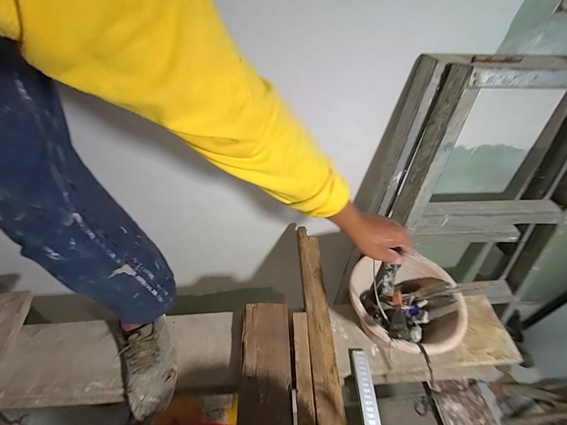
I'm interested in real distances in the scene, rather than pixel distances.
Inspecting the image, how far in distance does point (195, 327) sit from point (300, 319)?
0.29 meters

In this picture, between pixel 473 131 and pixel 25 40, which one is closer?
pixel 25 40

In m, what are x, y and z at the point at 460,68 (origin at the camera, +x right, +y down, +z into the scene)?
(0.358, -0.291, 0.592)

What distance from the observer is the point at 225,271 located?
127.1cm

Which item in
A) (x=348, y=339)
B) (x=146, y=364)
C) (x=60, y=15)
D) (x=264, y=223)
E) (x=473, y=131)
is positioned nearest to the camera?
(x=60, y=15)

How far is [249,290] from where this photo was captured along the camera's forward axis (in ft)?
4.47

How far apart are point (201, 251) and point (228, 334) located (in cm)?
53.8

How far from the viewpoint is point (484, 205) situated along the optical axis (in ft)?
2.65

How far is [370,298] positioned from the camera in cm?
79.7

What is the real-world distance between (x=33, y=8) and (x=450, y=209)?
86.0cm

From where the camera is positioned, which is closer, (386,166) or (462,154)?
(386,166)

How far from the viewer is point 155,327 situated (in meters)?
0.70

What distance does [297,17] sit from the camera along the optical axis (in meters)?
0.76

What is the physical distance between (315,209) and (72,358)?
74.5 centimetres

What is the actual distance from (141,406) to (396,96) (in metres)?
0.98

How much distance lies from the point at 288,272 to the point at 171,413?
98.2 cm

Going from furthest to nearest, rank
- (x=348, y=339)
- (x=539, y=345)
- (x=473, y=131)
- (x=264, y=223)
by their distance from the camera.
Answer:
(x=539, y=345) → (x=264, y=223) → (x=473, y=131) → (x=348, y=339)

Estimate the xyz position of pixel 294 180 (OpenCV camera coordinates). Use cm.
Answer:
(1.3, -3.9, 35.7)

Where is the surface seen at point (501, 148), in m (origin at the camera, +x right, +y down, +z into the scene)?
(0.657, -0.192, 0.882)

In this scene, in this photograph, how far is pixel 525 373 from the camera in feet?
5.83

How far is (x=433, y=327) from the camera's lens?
2.212ft

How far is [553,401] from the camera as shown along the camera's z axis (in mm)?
1505

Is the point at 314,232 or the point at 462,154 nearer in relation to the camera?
the point at 462,154
